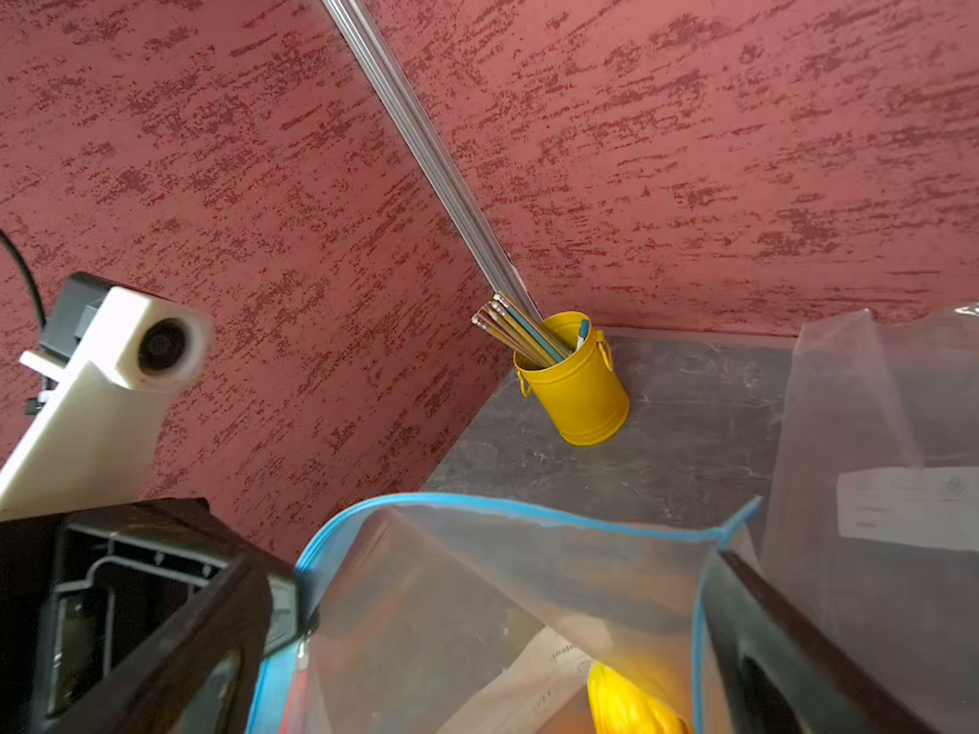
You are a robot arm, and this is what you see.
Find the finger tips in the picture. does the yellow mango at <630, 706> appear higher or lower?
Lower.
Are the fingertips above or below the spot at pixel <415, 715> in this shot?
Above.
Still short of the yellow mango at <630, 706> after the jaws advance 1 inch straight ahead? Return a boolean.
True
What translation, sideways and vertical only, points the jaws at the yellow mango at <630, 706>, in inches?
Right 2.5 inches; down 6.1 inches.
